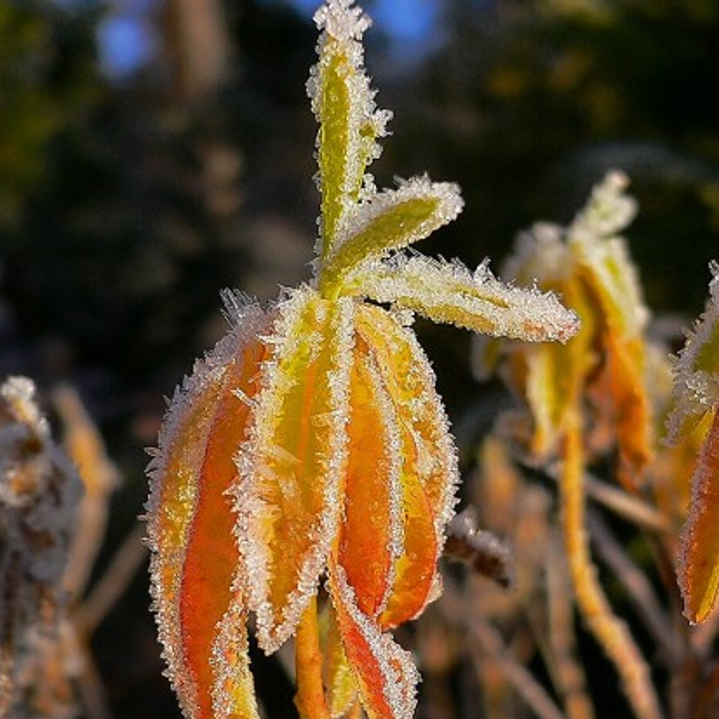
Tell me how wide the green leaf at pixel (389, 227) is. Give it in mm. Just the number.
5
